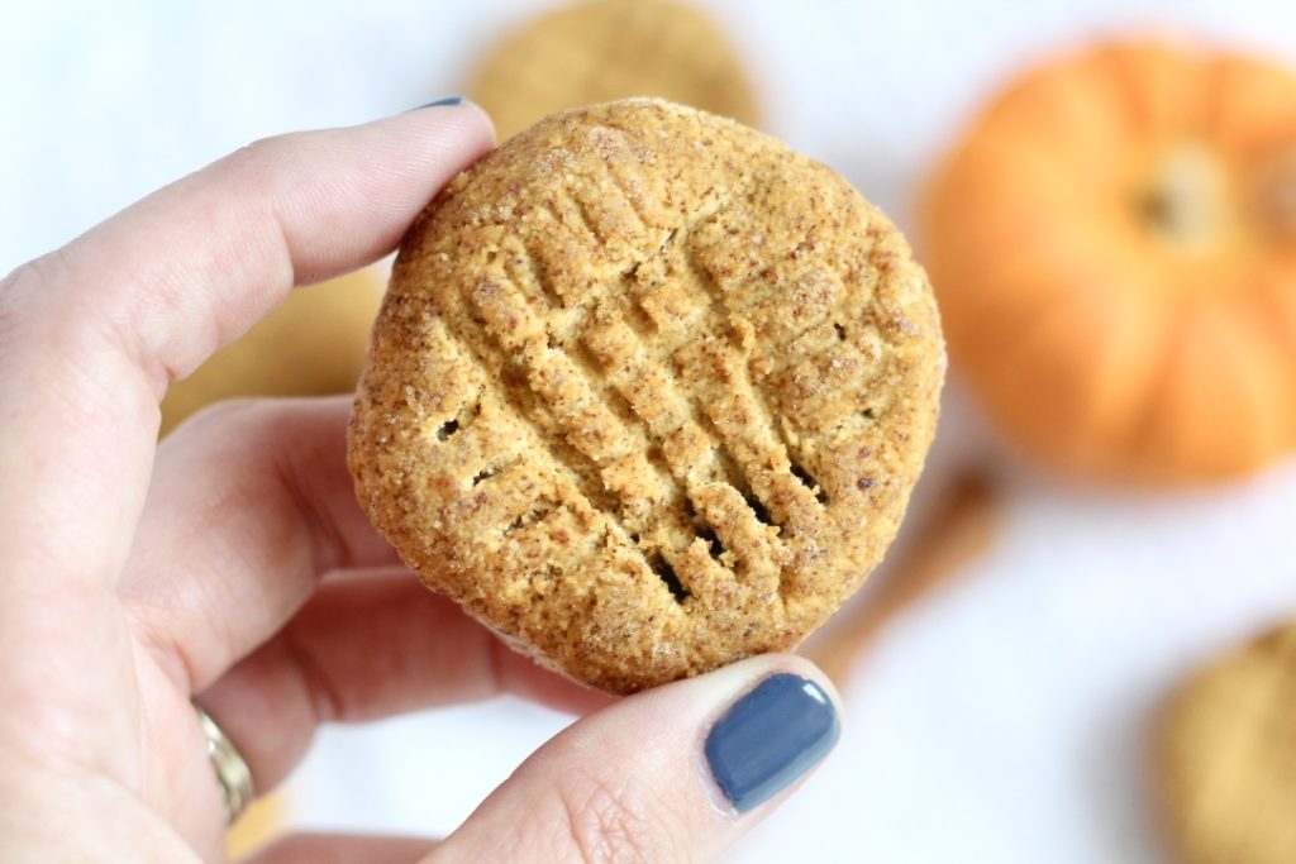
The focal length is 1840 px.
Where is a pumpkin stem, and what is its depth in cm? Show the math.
Position in the image: (1186, 196)
Edge pixels: (1178, 242), (1195, 143)
Apparent span = √((1195 - 1178)² + (242 - 143)²) = 100 px
Real span ≈ 1.5 cm
Depth = focal length × real span / apparent span = 1840 × 1.5 / 100 = 27.6 cm
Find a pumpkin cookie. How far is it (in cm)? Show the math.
Position in the image: (646, 390)
Edge pixels: (396, 545), (900, 234)
Apparent span = √((900 - 396)² + (545 - 234)²) = 592 px
Real span ≈ 6.1 cm
Depth = focal length × real span / apparent span = 1840 × 6.1 / 592 = 19.0 cm
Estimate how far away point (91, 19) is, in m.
0.304
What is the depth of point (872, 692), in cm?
28.4
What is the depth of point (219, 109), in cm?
30.3
